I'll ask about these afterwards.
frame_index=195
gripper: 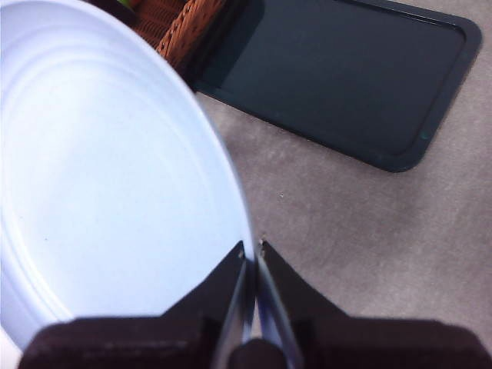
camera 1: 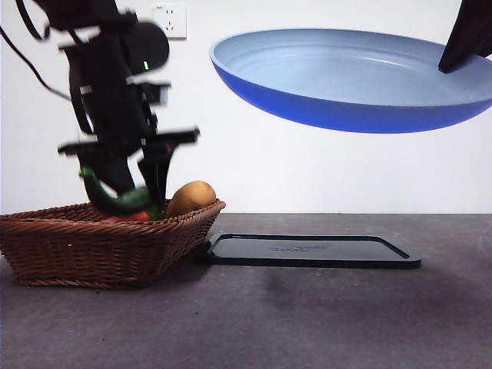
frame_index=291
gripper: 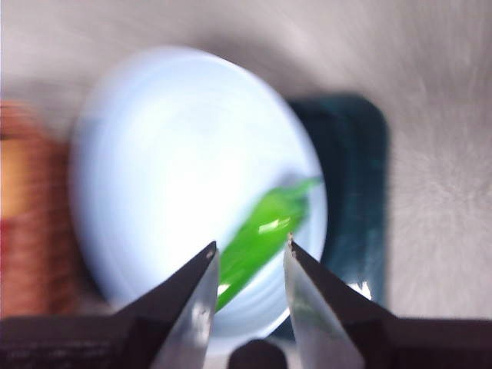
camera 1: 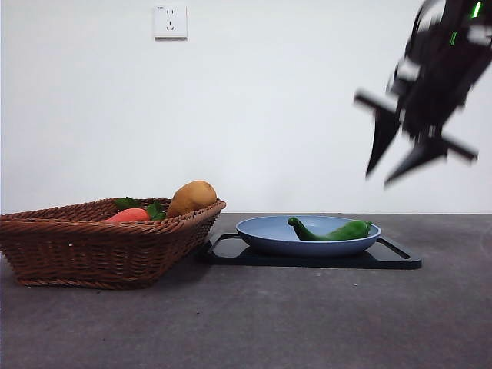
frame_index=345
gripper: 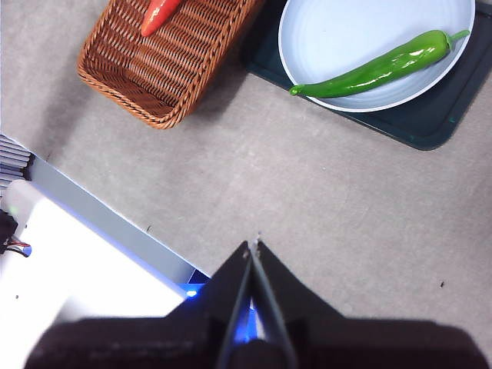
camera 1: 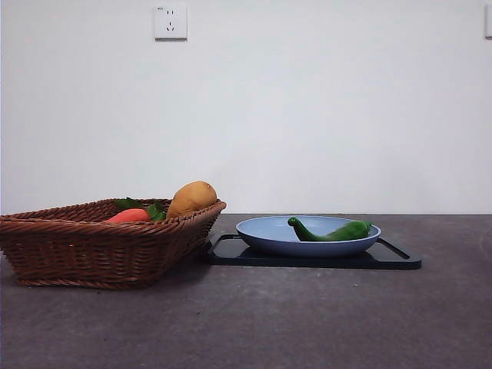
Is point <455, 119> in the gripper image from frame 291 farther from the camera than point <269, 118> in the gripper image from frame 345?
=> no
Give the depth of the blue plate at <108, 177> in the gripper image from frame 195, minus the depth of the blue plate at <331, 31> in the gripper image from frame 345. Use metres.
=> -0.242
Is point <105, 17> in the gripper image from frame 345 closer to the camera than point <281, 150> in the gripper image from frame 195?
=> no
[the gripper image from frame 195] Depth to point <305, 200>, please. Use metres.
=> 0.327
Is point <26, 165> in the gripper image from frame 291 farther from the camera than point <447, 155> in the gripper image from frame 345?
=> no
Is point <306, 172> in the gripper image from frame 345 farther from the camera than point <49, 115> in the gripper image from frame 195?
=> yes
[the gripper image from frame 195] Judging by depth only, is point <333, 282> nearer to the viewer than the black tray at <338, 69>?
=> yes
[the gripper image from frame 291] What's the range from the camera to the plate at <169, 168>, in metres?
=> 0.270
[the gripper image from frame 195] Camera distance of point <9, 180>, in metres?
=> 0.187
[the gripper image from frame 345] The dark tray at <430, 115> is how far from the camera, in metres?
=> 0.361
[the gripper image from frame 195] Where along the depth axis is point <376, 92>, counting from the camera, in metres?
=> 0.333
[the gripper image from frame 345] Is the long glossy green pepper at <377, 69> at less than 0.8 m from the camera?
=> yes
